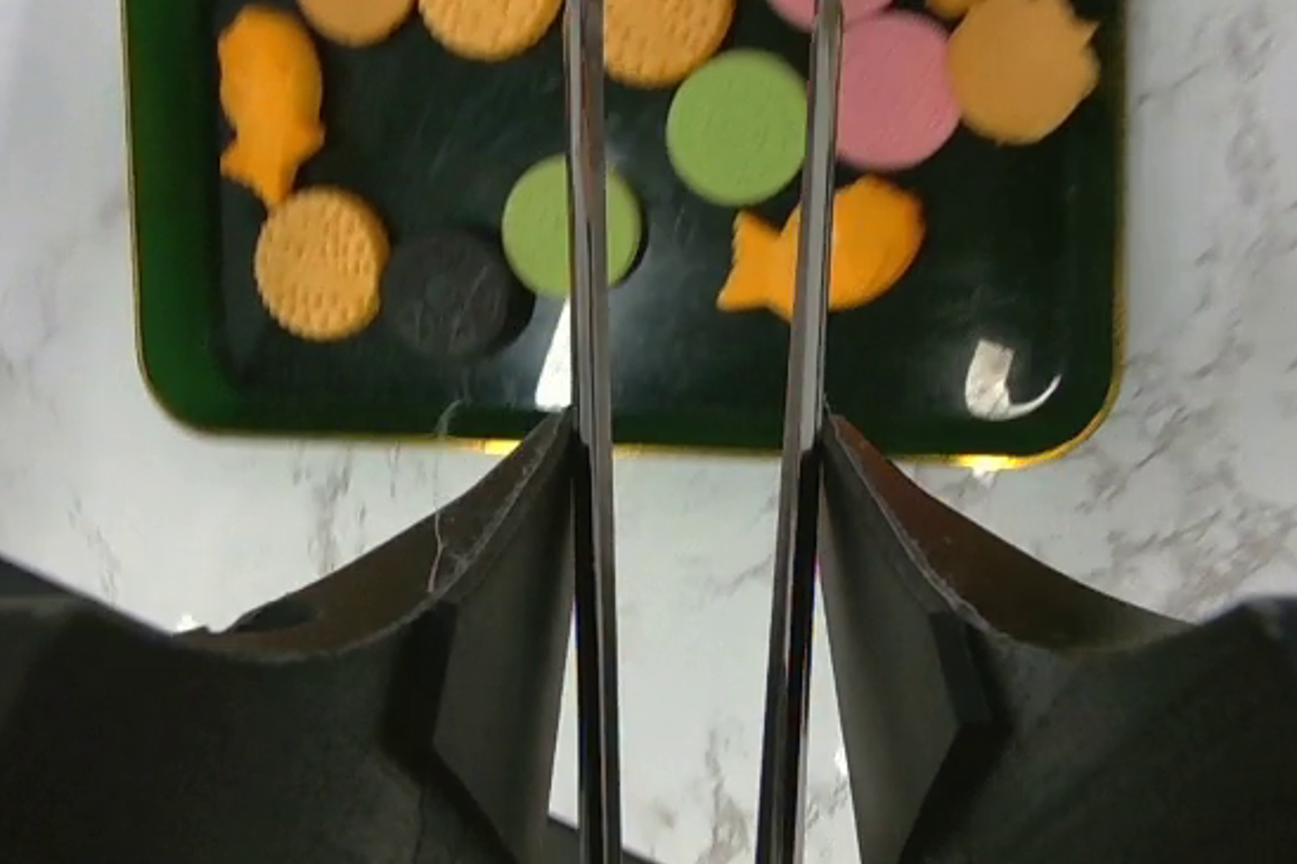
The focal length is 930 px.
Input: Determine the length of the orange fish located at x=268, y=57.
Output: ~6.4 centimetres
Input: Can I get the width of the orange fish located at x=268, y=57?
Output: ~3.3 centimetres
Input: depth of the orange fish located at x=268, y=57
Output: ~29.8 centimetres
